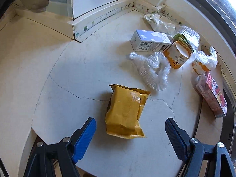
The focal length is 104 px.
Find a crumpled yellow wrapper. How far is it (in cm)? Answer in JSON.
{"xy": [125, 112], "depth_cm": 13.7}
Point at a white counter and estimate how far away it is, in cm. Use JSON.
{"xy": [79, 72], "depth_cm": 16.2}
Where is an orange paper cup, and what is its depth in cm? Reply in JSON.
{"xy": [178, 55], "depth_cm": 19.8}
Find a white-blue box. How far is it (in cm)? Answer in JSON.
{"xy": [149, 40], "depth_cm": 18.4}
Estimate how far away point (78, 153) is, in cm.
6.4
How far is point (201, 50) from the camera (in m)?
0.33
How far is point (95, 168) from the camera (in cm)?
12.4
